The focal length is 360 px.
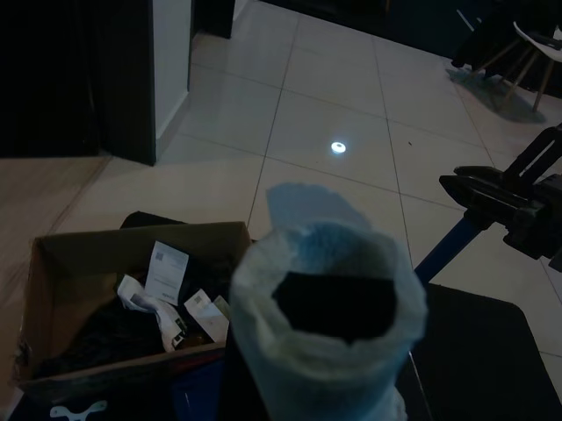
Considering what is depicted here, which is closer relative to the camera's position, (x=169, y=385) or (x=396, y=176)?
(x=169, y=385)

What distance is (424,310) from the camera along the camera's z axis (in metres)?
0.10

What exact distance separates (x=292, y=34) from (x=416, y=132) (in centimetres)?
94.8

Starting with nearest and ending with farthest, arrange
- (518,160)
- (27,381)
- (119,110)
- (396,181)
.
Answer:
(518,160), (27,381), (119,110), (396,181)

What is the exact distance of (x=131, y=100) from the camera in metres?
0.91

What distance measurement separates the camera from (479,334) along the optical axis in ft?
2.95

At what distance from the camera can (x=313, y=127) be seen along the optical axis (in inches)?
53.76

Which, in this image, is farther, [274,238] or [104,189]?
[104,189]

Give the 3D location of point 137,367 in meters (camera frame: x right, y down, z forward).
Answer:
(-0.227, 0.248, 0.553)

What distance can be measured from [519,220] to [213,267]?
2.036 ft

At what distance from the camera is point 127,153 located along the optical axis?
3.358 ft

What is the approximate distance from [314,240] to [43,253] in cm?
70.7

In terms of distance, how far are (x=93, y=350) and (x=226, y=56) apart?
138.6 cm

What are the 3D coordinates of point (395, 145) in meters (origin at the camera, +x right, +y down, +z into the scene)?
(0.462, -0.268, 1.418)

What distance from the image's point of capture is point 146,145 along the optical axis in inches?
39.23

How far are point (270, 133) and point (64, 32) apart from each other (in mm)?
679

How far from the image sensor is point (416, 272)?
0.41 metres

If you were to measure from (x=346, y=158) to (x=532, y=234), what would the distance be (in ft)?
3.31

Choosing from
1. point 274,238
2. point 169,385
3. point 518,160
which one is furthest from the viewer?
point 169,385

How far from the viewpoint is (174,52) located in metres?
0.98

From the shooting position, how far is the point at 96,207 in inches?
35.49

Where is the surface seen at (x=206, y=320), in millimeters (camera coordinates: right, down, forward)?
(-144, 212, 679)

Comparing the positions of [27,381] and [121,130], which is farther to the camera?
[121,130]
